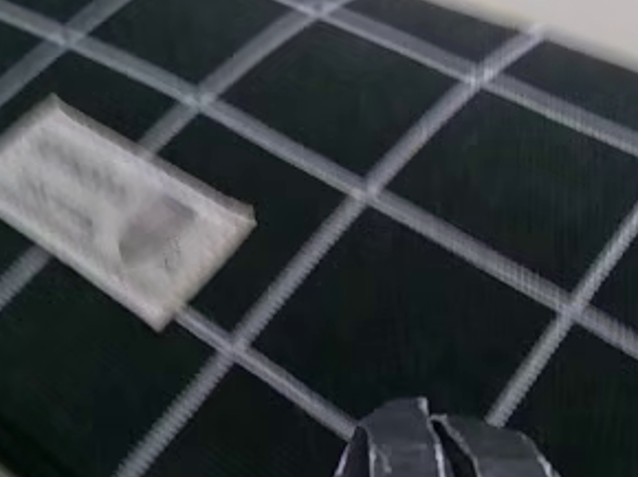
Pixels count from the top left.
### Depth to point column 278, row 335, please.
around 133 mm

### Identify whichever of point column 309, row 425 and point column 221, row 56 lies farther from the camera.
point column 221, row 56

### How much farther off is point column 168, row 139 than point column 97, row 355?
around 27 mm

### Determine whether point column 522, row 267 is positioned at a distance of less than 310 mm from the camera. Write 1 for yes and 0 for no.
1

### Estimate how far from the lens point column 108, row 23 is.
around 186 mm

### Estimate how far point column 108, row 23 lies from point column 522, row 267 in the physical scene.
around 102 mm

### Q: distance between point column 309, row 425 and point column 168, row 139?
around 65 mm

